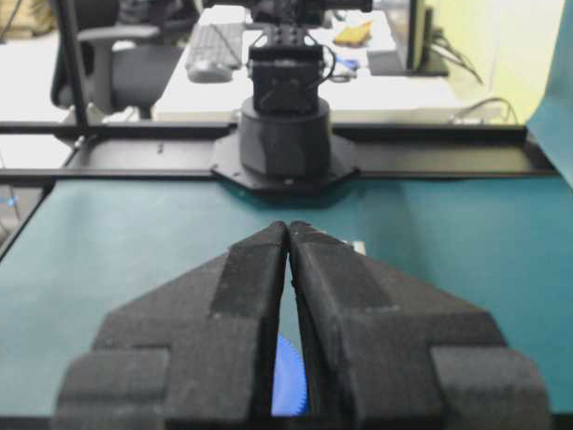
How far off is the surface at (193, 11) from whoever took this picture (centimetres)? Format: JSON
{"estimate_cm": 226.9}
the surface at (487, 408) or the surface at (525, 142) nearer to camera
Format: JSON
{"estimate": "surface at (487, 408)"}
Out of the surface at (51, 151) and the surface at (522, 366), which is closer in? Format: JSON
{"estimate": "surface at (522, 366)"}
